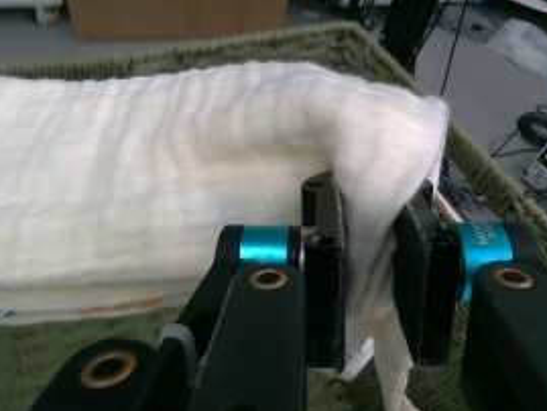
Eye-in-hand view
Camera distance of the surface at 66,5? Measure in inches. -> Close to 62.8 in.
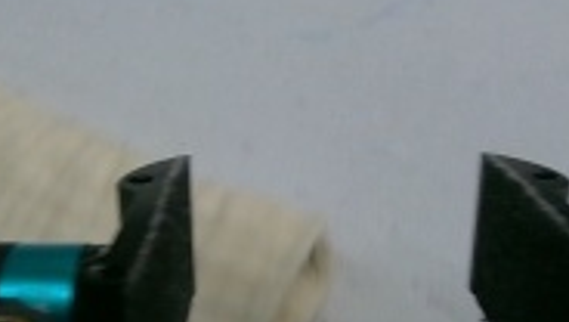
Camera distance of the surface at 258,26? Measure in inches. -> Close to 8.4 in.
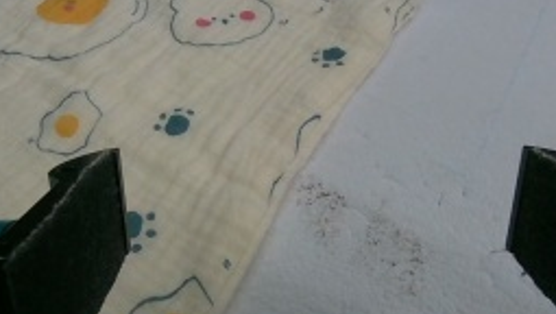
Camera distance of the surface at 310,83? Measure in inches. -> Close to 8.1 in.
